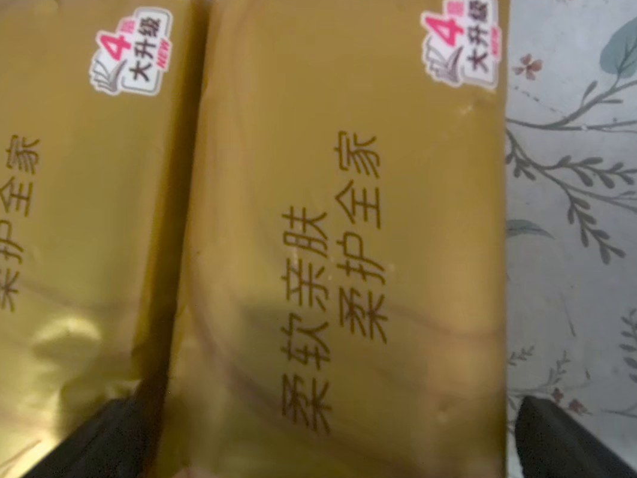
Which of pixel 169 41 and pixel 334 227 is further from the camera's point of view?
pixel 169 41

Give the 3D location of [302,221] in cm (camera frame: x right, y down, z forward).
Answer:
(-0.4, -0.4, 9.1)

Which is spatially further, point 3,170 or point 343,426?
point 3,170

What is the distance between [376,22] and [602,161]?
116mm

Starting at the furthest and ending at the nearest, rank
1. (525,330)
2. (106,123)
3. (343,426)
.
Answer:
(525,330), (106,123), (343,426)

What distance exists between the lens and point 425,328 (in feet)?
0.284

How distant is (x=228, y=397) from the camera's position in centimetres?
9.1

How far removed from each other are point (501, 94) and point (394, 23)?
3.0 centimetres

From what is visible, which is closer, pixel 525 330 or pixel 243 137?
pixel 243 137

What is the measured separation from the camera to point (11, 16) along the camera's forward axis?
118 mm

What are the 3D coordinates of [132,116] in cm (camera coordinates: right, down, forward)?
(-5.0, -3.1, 10.7)

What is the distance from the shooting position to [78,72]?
0.109m

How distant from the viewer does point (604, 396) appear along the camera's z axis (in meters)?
0.146

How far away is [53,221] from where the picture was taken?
104mm

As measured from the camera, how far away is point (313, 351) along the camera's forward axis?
8.8 centimetres

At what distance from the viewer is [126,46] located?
0.358 feet

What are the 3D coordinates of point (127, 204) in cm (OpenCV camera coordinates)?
(-4.9, -0.9, 10.5)

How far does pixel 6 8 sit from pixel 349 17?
0.107m

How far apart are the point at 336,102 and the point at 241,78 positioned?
0.085 ft

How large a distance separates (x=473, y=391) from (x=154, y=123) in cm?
9.8

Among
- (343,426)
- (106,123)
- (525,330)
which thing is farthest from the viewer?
(525,330)

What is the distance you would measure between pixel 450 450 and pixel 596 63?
156 mm

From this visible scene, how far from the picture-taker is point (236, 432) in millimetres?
89
